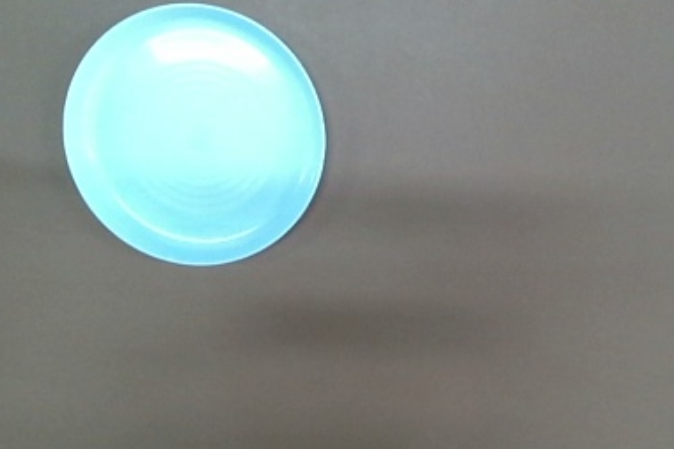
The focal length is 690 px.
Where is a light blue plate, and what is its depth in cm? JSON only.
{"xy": [192, 112], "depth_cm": 50.1}
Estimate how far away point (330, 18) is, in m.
0.493
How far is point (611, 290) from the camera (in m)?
0.552
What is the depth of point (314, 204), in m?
0.525
